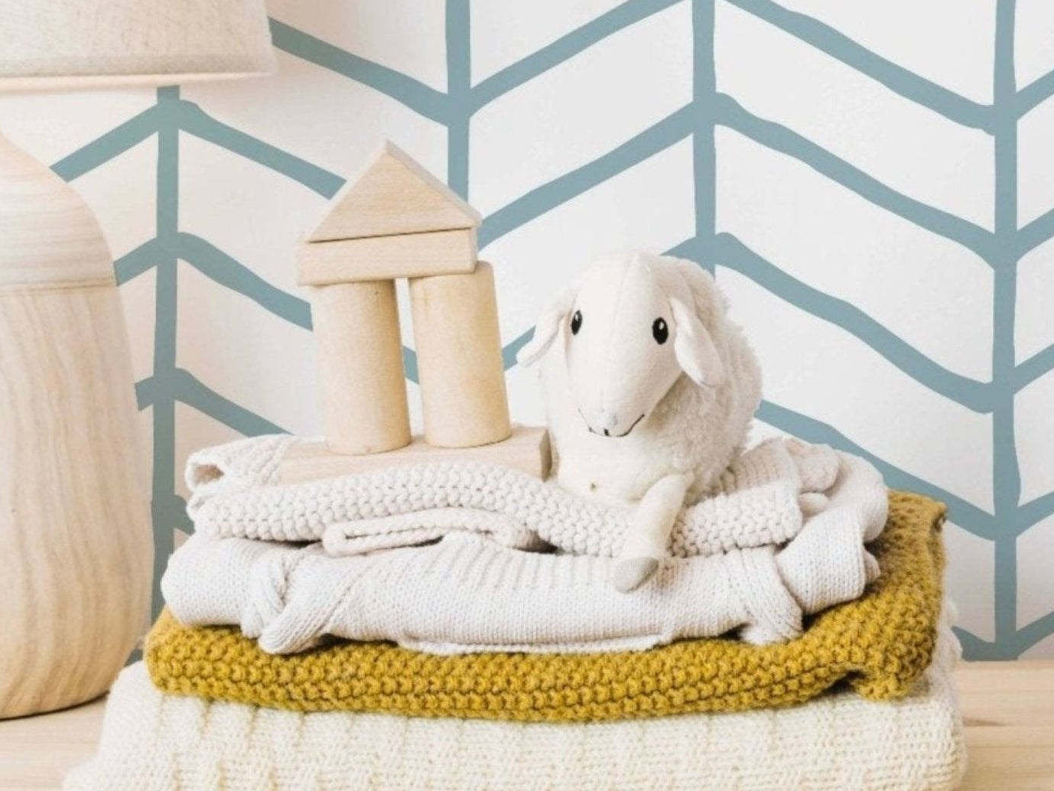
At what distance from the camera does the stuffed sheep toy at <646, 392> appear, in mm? 1036 millimeters
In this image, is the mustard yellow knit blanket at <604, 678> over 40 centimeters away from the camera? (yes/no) yes
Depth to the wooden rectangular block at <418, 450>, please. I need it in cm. 108.0 centimeters
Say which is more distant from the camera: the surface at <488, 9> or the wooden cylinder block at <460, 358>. the surface at <488, 9>
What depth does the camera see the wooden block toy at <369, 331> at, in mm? 1081 millimeters
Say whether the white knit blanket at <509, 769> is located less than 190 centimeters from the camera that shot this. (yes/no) yes
